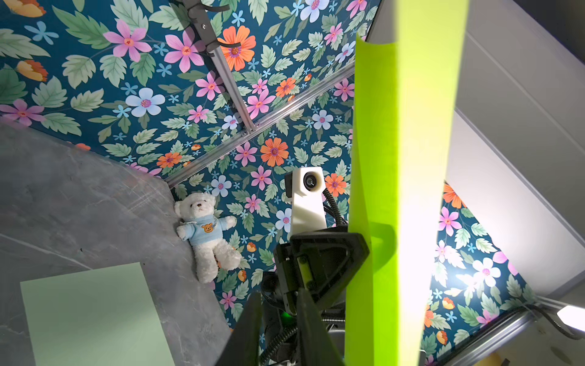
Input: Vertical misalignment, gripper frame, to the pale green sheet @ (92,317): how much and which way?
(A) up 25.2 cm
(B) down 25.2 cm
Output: (B)
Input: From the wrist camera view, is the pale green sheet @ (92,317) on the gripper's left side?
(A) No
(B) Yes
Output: (B)
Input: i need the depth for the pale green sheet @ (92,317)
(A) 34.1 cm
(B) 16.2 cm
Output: (A)
